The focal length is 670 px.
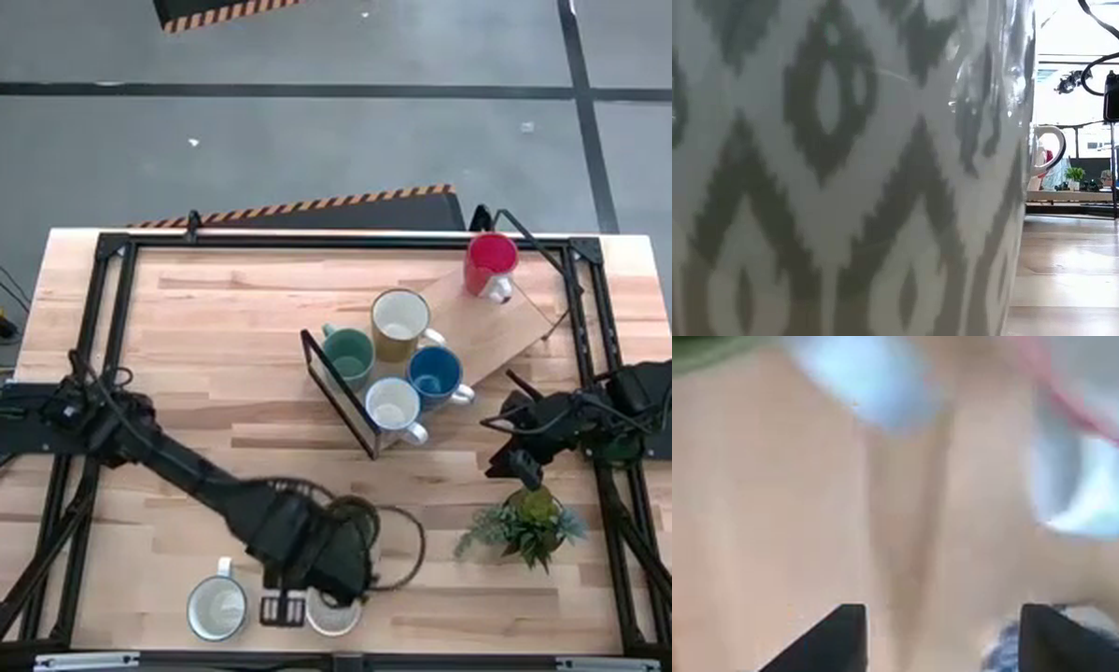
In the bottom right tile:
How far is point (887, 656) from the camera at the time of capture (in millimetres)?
263

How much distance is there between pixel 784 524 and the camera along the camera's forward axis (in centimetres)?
24.2

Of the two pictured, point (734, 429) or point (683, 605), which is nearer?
point (734, 429)

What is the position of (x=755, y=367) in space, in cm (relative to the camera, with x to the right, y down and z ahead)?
(-4.7, -4.5, 22.2)

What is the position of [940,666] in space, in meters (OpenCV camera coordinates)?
(0.018, 0.065, 0.266)

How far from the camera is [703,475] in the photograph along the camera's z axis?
0.767 feet

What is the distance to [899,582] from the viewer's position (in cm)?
25.2

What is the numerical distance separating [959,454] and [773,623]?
9.6 centimetres

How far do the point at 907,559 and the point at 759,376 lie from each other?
8.5cm

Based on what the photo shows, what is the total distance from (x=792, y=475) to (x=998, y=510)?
0.247 feet

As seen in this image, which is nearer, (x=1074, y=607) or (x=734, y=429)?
(x=734, y=429)

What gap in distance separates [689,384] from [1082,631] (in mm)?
171

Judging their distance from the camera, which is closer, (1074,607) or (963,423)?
(963,423)

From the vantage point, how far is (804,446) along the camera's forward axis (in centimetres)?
23.2

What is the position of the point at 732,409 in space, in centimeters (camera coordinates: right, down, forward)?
(-5.5, -3.2, 22.7)

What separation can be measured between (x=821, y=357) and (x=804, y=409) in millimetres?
87

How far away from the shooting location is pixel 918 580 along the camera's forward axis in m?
0.25

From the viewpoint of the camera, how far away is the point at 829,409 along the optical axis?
0.23 metres

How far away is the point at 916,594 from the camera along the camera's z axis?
25.4cm

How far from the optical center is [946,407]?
0.755ft

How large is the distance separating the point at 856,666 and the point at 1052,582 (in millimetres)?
182
